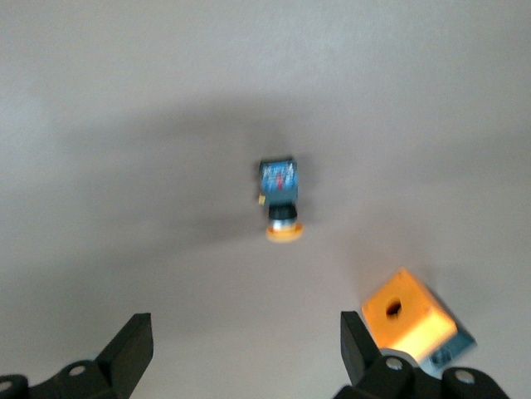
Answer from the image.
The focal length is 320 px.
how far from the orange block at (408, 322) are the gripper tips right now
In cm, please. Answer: 21.8
